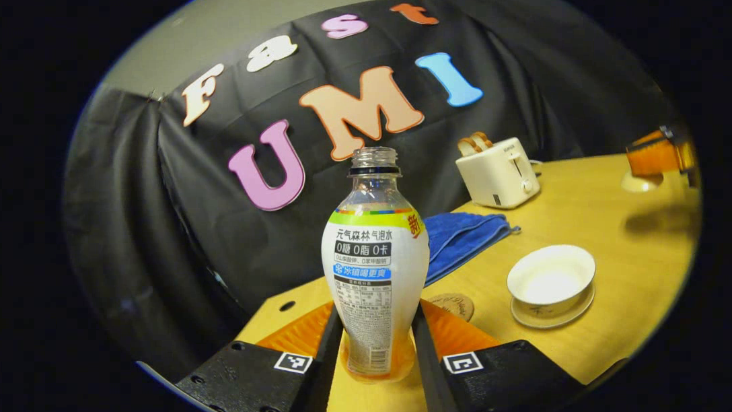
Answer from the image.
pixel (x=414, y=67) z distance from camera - 635 mm.
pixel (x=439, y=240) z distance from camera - 358 mm.
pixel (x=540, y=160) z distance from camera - 657 mm.
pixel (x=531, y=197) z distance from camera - 402 mm.
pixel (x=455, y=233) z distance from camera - 345 mm.
